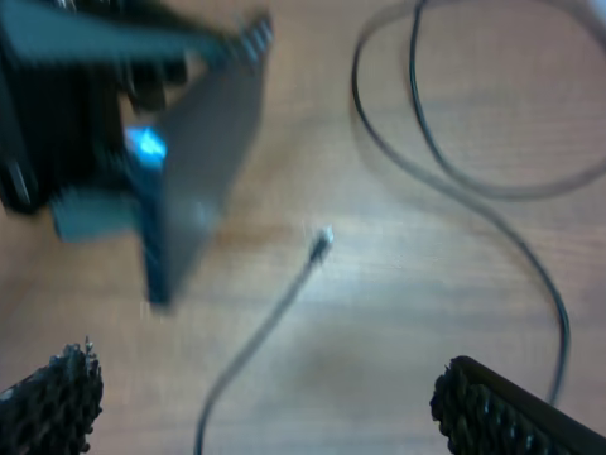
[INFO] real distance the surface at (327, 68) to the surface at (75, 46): 28 centimeters
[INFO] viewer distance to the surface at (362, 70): 38 centimeters
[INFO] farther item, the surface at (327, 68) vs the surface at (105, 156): the surface at (327, 68)
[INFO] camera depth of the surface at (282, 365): 34 centimeters
